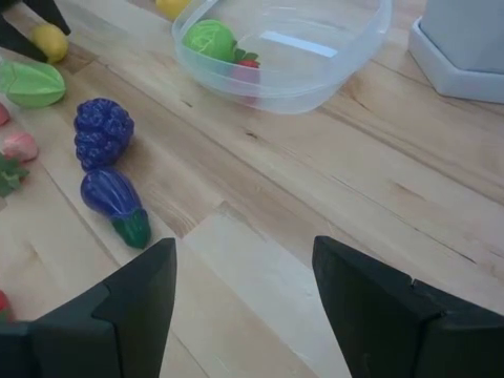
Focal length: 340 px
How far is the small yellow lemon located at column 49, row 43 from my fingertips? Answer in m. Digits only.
0.386
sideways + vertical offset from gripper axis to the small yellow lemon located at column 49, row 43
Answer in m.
0.197 to the left / 0.077 up
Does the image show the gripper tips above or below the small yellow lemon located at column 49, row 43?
below
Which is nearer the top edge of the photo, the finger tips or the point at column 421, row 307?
the finger tips
